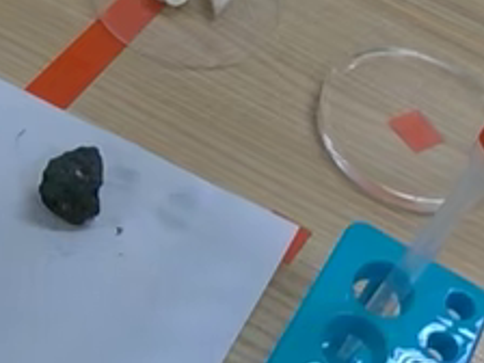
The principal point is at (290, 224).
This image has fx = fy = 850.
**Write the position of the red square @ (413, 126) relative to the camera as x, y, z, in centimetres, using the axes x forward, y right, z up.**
(38.0, 5.5, 4.4)

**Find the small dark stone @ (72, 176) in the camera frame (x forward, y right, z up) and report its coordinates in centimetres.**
(30.6, -7.9, 1.8)

